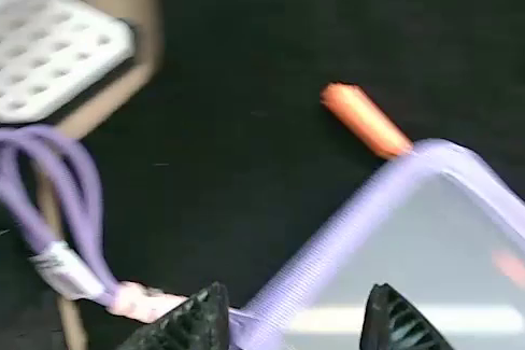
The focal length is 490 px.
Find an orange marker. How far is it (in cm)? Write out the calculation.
Position in the image: (348, 101)
Endpoints: (330, 84), (399, 154)
Apparent span = √((399 - 330)² + (154 - 84)²) = 98 px
Physical span ≈ 4.6 cm
Distance from the camera = focal length × physical span / apparent span = 490 × 4.6 / 98 = 23.0 cm
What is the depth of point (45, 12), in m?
0.209
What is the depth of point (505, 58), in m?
0.231
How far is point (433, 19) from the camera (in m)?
0.225
